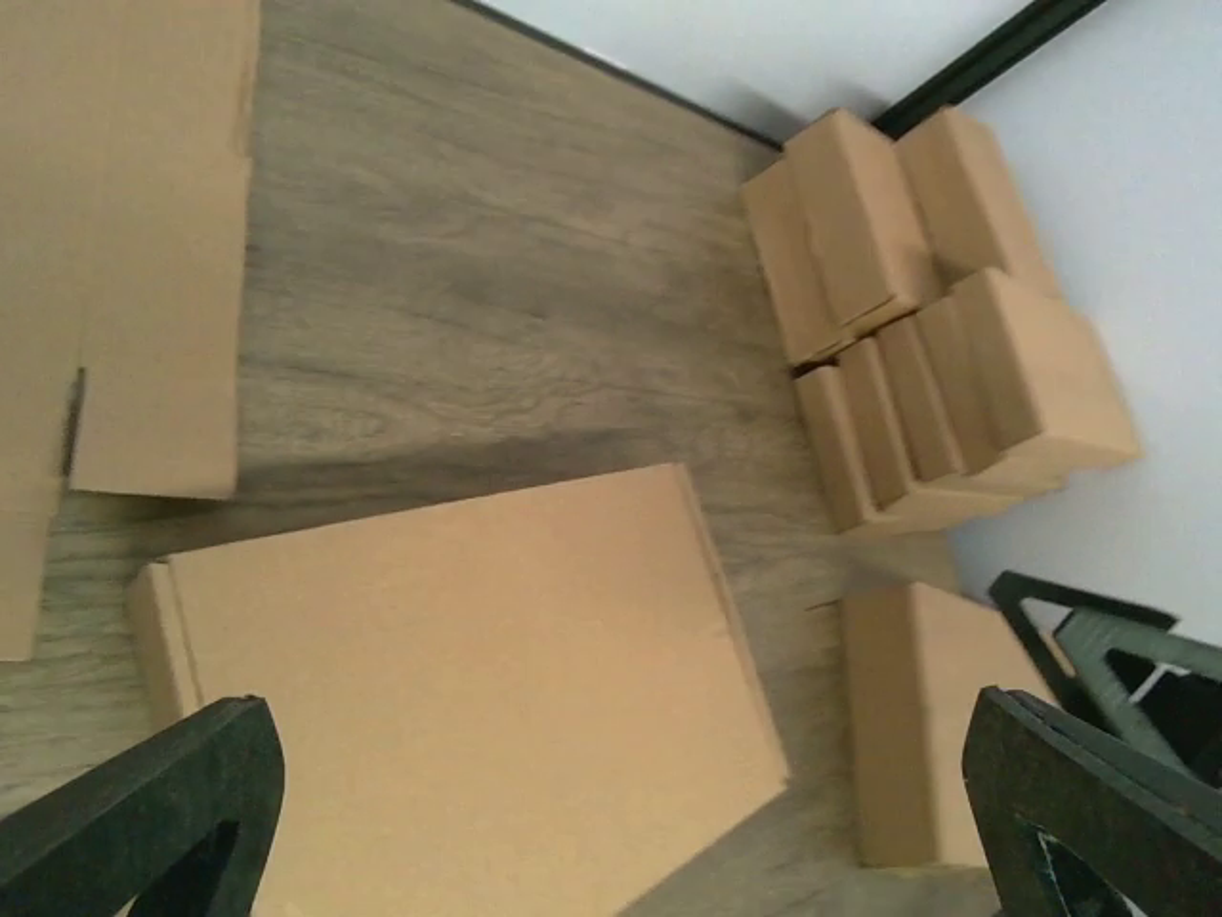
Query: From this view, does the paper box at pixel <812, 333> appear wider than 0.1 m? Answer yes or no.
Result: no
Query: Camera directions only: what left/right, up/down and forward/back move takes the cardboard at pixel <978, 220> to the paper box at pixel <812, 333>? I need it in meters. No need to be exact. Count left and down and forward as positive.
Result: [+0.14, +0.09, +0.00]
